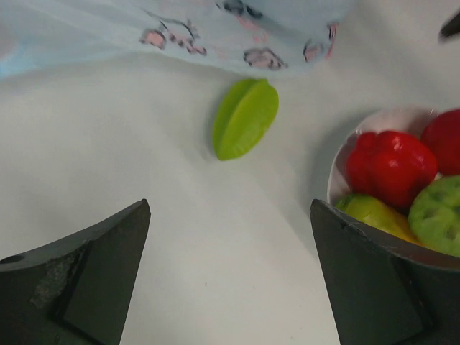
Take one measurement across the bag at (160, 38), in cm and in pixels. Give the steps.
True size ≈ 29.0 cm
Edge pixels: (14, 38), (334, 38)
Size in pixels = 334 - 14 = 320 px
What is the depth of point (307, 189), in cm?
33.5
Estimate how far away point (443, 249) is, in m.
0.23
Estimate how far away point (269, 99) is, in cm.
28.8
